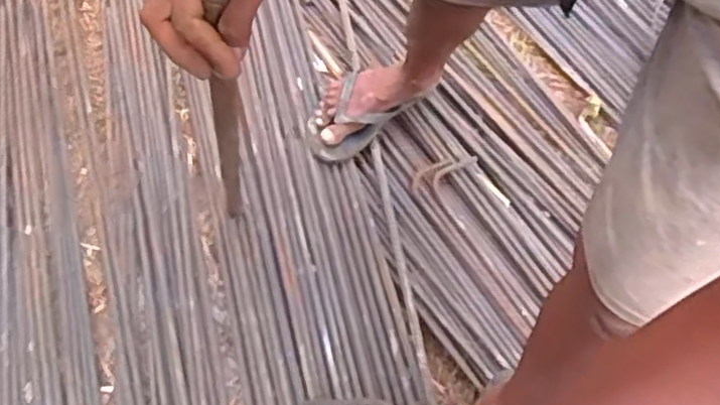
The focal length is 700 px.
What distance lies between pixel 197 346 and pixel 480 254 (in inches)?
20.34

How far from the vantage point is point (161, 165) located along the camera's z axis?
1.26m

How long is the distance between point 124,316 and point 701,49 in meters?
0.96

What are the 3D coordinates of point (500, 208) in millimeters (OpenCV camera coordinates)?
(253, 5, 1332)

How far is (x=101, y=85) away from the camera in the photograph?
1307mm

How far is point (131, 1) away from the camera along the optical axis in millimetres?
1388

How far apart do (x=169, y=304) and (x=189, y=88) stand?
16.60 inches

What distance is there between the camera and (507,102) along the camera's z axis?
4.733ft

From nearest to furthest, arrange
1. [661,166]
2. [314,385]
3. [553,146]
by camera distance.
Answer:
1. [661,166]
2. [314,385]
3. [553,146]

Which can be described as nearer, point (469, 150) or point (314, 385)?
point (314, 385)

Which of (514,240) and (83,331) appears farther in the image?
(514,240)

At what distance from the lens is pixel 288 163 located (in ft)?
4.21

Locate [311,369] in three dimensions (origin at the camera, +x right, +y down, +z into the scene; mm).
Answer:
(-83, 263, 1153)

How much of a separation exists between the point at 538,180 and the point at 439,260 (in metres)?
0.28

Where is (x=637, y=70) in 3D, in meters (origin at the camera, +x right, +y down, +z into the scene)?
(0.556, -0.274, 1.469)

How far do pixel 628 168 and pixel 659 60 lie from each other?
0.285 feet

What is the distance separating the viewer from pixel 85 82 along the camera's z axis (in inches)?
51.46

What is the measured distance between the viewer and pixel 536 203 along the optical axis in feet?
4.43

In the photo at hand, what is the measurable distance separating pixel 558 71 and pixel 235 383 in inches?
35.38

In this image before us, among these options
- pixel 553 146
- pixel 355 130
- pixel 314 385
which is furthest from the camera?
pixel 553 146

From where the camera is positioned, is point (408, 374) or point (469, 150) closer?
point (408, 374)

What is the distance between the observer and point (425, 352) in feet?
3.90

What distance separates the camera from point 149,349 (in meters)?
1.16
